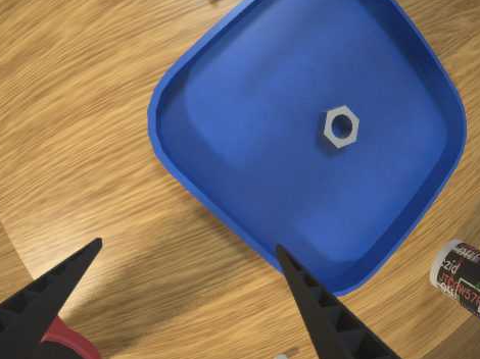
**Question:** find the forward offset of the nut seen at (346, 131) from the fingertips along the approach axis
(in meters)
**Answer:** 0.103m.

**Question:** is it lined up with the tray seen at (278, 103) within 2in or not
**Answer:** No.

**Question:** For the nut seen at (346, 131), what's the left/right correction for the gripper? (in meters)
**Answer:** 0.132m right.

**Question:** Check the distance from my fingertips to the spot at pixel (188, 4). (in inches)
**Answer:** 7.8in.

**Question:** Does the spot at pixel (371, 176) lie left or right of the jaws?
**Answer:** Right.

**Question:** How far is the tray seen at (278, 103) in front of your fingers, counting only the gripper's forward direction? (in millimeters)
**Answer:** 110mm.

